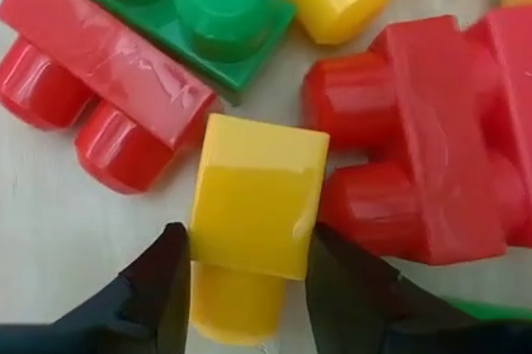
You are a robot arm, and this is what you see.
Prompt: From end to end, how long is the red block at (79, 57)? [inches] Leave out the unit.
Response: 2.0

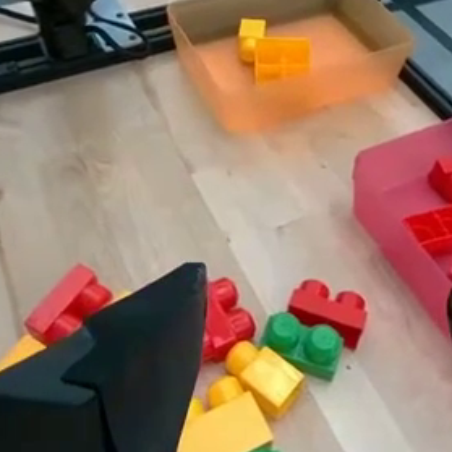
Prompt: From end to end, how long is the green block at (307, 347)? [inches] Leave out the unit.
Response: 2.4

